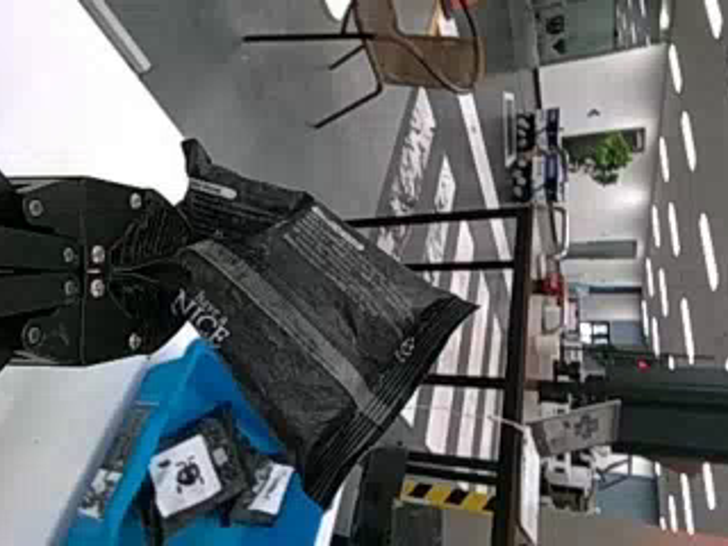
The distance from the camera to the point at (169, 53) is 1490 millimeters.
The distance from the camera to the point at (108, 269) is 143 millimeters.
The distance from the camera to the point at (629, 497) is 7674 millimeters.
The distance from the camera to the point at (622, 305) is 8730 millimeters.
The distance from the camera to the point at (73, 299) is 133 millimeters.
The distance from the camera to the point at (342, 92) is 2552 millimeters.
